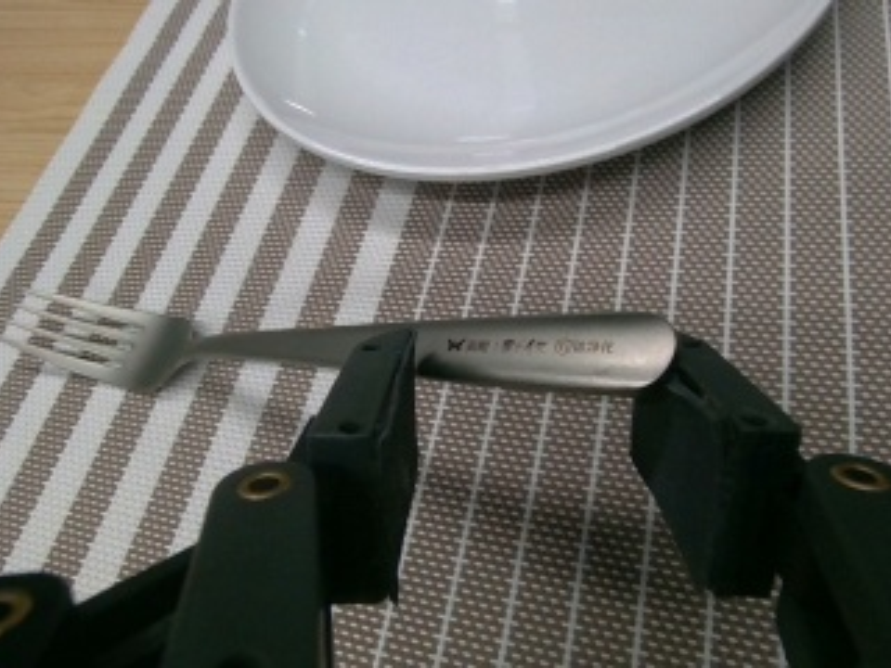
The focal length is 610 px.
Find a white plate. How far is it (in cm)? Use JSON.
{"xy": [427, 90], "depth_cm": 19.7}
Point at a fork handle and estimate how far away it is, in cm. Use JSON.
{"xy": [602, 354], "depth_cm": 8.7}
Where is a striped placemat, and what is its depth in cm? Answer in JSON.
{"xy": [817, 229], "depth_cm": 15.1}
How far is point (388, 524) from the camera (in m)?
0.075
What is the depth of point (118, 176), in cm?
21.4
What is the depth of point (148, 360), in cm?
16.9
